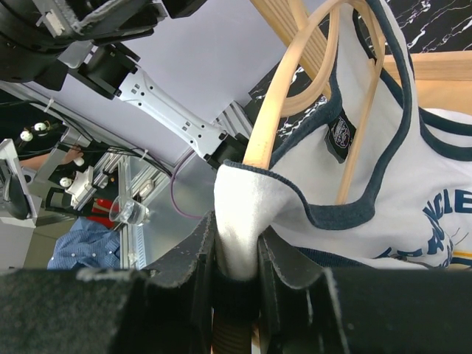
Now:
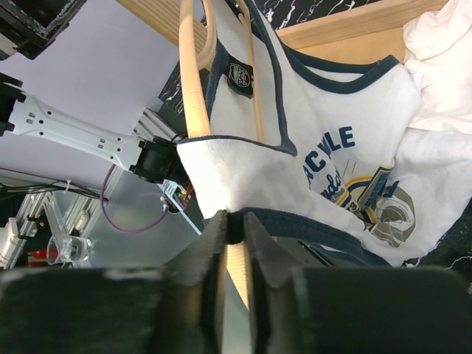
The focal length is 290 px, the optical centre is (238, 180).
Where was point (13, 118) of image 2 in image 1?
[123, 86]
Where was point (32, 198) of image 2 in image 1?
[111, 154]
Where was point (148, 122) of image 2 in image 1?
[232, 114]
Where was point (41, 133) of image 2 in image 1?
[139, 104]
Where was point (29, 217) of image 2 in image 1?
[104, 170]
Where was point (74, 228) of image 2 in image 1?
[138, 194]
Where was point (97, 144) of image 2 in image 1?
[182, 125]
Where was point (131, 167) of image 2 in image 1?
[206, 155]
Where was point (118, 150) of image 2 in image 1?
[199, 136]
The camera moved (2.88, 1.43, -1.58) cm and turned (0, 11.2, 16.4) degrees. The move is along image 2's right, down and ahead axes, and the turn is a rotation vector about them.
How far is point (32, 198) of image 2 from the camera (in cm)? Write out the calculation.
Same point in image 1: (111, 154)
Lens distortion: small
Without the rotation = (111, 154) rotated by (0, -11.2, -16.4) degrees = (34, 201)
Parallax in y = 201 - 198 = 3 px, too small to triangulate
Estimated depth: about 120.7 cm
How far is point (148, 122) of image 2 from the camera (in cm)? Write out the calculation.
Same point in image 1: (232, 114)
Lens distortion: small
Without the rotation = (232, 114) rotated by (0, -11.2, -16.4) degrees = (156, 125)
Parallax in x = 156 - 148 = 8 px, too small to triangulate
Estimated depth: about 82.4 cm
